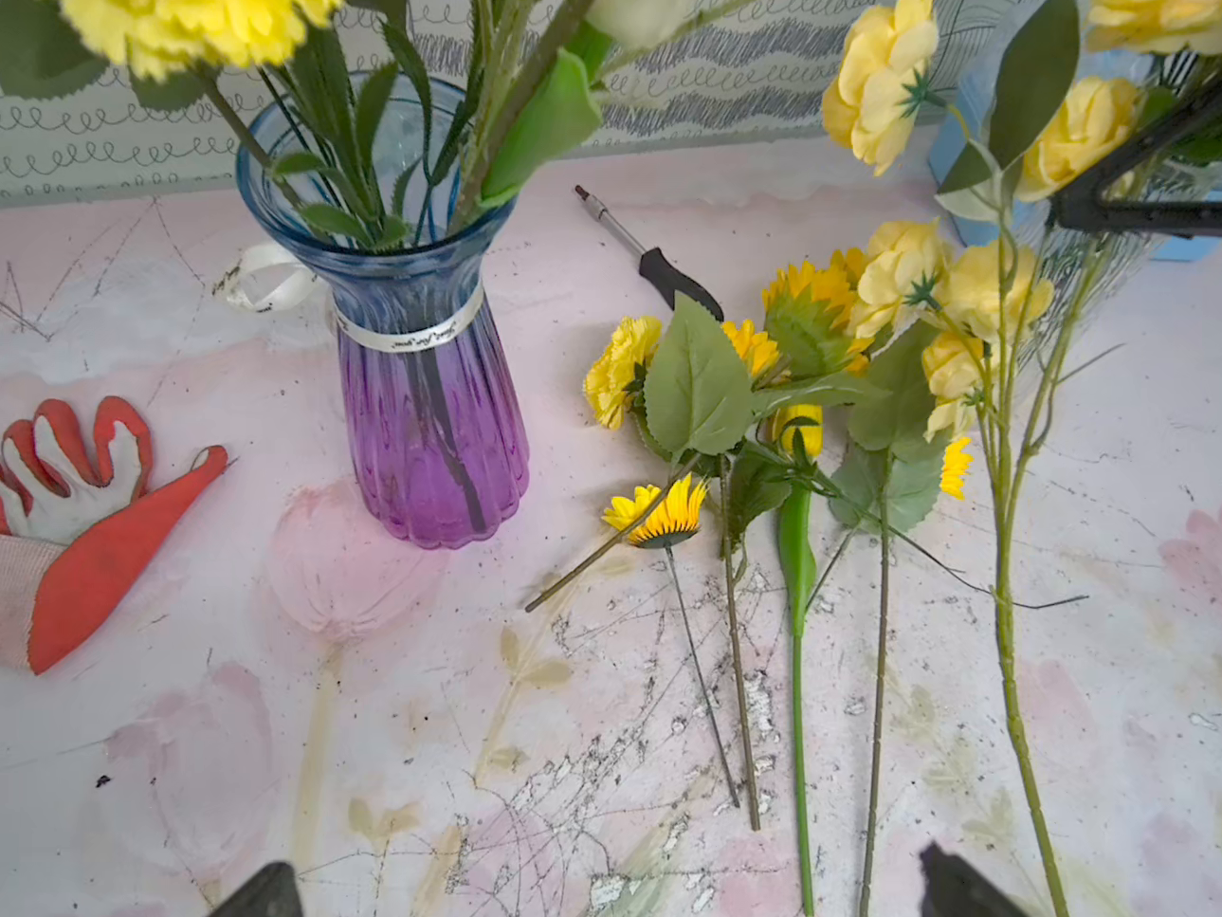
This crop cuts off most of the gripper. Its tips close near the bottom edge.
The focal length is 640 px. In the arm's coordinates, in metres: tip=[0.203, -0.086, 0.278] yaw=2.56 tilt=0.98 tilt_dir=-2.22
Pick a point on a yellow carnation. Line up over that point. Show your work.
Yellow carnation: at (161, 27)
Spot straight below the gripper: (562, 913)
Error right in the picture ≈ -0.077 m
Error up in the picture ≈ 0.111 m
Picture right, in the arm's axes = (cos(yaw), sin(yaw)) = (cos(2.56), sin(2.56)) = (-0.836, 0.549)
Picture up, in the arm's axes = (-sin(yaw), cos(yaw)) = (-0.549, -0.836)
Move = error right × picture right + error up × picture up = -0.077 × (-0.836, 0.549) + 0.111 × (-0.549, -0.836) = (0.003, -0.135) m
Target = tip + move = (0.203, -0.086) + (0.003, -0.135) = (0.206, -0.221) m
Distance to move = √(0.003² + (-0.135)²) = 0.135 m
Lined up before moving (within 0.02 m)? 0.135 ≥ 0.02, so no
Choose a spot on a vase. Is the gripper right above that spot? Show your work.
Vase: at (439, 446)
Spot straight below the gripper: (562, 913)
Error right in the picture ≈ -0.073 m
Error up in the picture ≈ 0.191 m
Picture right, in the arm's axes = (cos(yaw), sin(yaw)) = (cos(2.56), sin(2.56)) = (-0.836, 0.549)
Picture up, in the arm's axes = (-sin(yaw), cos(yaw)) = (-0.549, -0.836)
Move = error right × picture right + error up × picture up = -0.073 × (-0.836, 0.549) + 0.191 × (-0.549, -0.836) = (-0.044, -0.200) m
Target = tip + move = (0.203, -0.086) + (-0.044, -0.200) = (0.159, -0.286) m
Distance to move = √((-0.044)² + (-0.200)²) = 0.205 m
Lined up (within 0.02 m)? 0.205 ≥ 0.02, so no
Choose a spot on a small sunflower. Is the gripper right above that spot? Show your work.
Small sunflower: at (672, 521)
Spot straight below the gripper: (562, 913)
Error right in the picture ≈ 0.057 m
Error up in the picture ≈ 0.195 m
Picture right, in the arm's axes = (cos(yaw), sin(yaw)) = (cos(2.56), sin(2.56)) = (-0.836, 0.549)
Picture up, in the arm's axes = (-sin(yaw), cos(yaw)) = (-0.549, -0.836)
Move = error right × picture right + error up × picture up = 0.057 × (-0.836, 0.549) + 0.195 × (-0.549, -0.836) = (-0.155, -0.132) m
Target = tip + move = (0.203, -0.086) + (-0.155, -0.132) = (0.048, -0.218) m
Distance to move = √((-0.155)² + (-0.132)²) = 0.204 m
Lined up (within 0.02 m)? 0.204 ≥ 0.02, so no
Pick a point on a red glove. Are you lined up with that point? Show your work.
Red glove: at (41, 580)
Spot straight below the gripper: (562, 913)
Error right in the picture ≈ -0.295 m
Error up in the picture ≈ 0.150 m
Picture right, in the arm's axes = (cos(yaw), sin(yaw)) = (cos(2.56), sin(2.56)) = (-0.836, 0.549)
Picture up, in the arm's axes = (-sin(yaw), cos(yaw)) = (-0.549, -0.836)
Move = error right × picture right + error up × picture up = -0.295 × (-0.836, 0.549) + 0.150 × (-0.549, -0.836) = (0.164, -0.287) m
Target = tip + move = (0.203, -0.086) + (0.164, -0.287) = (0.367, -0.373) m
Distance to move = √(0.164² + (-0.287)²) = 0.331 m
Lined up (within 0.02 m)? 0.331 ≥ 0.02, so no
